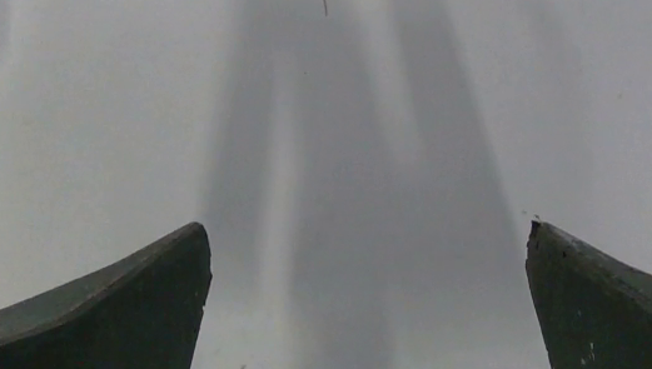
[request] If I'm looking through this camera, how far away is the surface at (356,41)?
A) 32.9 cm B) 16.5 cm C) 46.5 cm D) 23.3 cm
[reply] D
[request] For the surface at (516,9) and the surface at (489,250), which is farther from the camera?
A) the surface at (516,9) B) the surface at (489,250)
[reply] A
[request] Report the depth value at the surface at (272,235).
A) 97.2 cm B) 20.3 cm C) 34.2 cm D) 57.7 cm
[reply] B
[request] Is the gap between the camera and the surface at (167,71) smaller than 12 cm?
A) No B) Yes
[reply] A
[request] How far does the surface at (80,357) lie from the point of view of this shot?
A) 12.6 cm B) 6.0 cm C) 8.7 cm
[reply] C
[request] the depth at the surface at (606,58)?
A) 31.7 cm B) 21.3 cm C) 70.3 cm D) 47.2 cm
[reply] B
